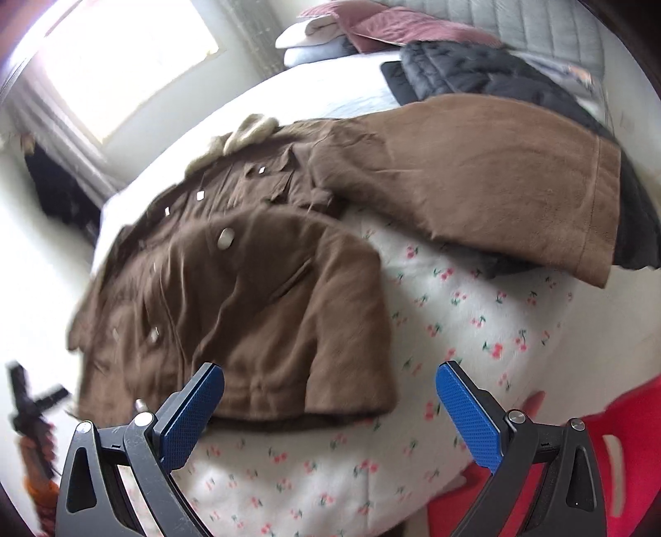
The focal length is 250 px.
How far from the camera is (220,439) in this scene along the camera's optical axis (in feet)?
0.691

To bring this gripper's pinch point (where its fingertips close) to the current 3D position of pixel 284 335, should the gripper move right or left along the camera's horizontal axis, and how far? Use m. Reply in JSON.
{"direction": "left", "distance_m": 0.037}

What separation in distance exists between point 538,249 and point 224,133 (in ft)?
3.090

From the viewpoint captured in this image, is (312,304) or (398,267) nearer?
(312,304)

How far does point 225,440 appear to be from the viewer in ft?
0.686

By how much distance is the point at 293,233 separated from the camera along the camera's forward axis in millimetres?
212

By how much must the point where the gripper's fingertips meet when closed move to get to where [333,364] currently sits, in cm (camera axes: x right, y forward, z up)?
(0.1, 2.2, -0.9)

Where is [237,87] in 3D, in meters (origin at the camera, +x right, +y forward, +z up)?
(-0.943, 1.851, 2.041)

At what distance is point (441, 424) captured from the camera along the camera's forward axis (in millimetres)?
169

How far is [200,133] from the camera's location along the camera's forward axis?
0.884 m

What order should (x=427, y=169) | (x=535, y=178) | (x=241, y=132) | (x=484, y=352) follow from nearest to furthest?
(x=535, y=178) < (x=484, y=352) < (x=427, y=169) < (x=241, y=132)

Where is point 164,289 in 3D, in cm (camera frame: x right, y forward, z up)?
(-22.0, 28.7, 0.0)

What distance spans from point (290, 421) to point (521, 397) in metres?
0.201

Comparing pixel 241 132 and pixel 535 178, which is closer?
pixel 535 178

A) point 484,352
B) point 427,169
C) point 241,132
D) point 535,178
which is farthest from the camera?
point 241,132

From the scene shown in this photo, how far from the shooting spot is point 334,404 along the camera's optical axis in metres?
0.142

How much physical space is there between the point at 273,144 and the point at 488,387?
1.683 ft

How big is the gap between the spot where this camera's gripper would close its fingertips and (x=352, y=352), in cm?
2.5

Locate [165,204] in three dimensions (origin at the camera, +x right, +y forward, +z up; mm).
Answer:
(-403, 505, 208)

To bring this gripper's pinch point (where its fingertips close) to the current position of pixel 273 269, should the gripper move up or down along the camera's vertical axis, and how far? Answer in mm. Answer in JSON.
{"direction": "up", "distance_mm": 53}

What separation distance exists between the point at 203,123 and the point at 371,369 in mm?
1439

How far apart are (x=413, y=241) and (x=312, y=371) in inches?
6.89

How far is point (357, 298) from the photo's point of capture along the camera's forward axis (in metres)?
0.172

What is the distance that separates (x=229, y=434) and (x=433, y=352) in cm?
21.0

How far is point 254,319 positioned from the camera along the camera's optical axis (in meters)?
0.218

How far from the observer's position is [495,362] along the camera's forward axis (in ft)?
0.576
